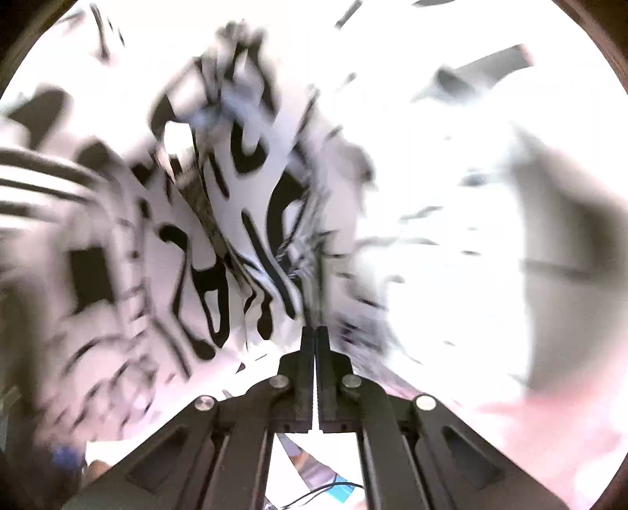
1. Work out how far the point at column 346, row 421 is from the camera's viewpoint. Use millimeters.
65 mm
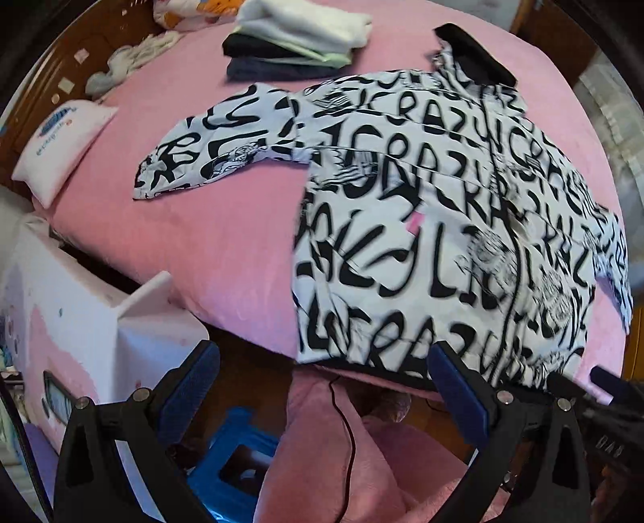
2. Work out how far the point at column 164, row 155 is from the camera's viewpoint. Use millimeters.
380 mm
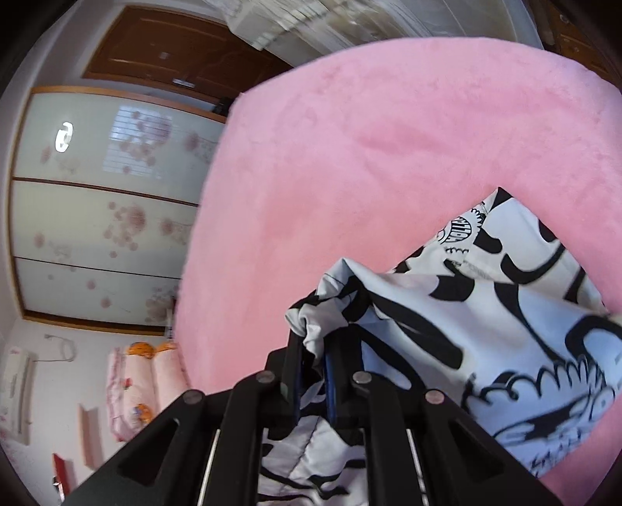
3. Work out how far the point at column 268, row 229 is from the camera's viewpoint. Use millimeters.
510 mm
